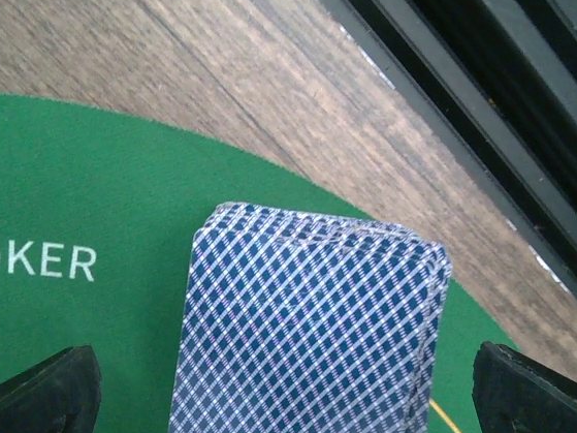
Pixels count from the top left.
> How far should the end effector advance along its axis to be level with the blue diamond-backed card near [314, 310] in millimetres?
I'd say 8 millimeters.
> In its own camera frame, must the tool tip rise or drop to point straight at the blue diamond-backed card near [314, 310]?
In the picture, up.
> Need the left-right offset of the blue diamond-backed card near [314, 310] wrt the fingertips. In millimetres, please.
Probably 6 millimeters right.
